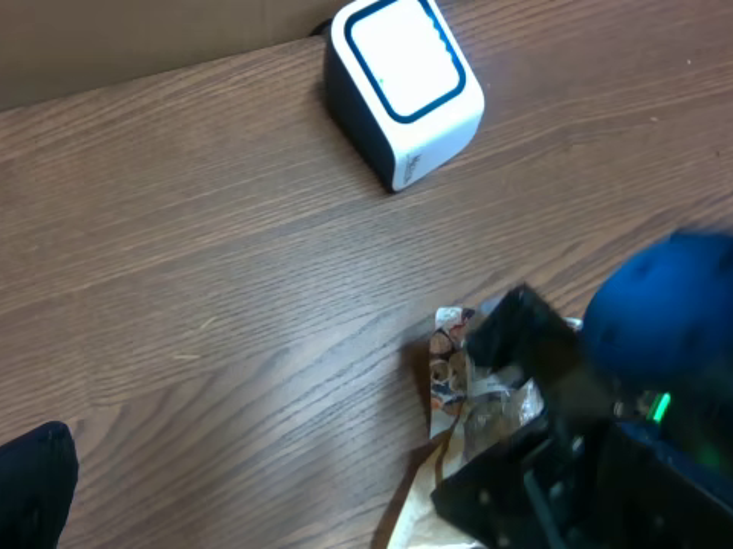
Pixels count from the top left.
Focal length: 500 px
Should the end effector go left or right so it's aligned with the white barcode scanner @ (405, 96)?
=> Right.
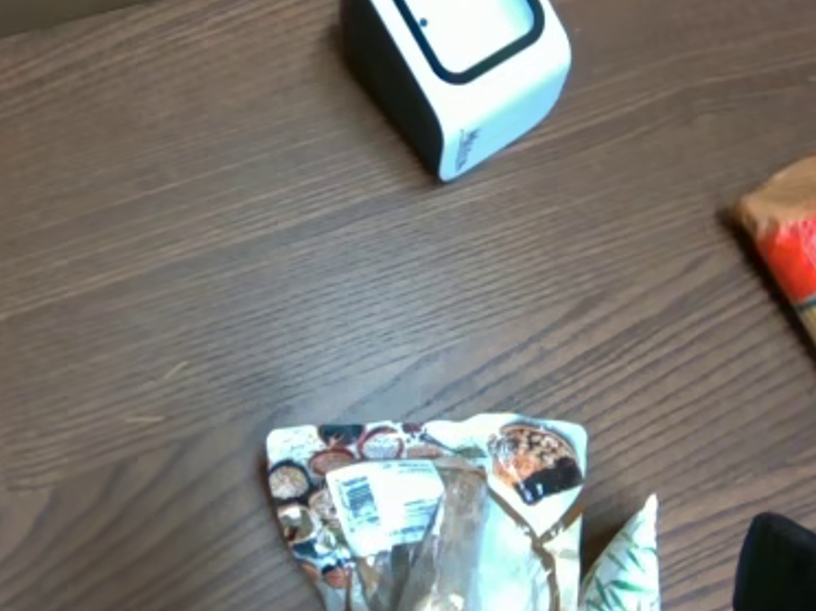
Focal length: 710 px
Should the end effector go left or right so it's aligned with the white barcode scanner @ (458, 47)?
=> Right.
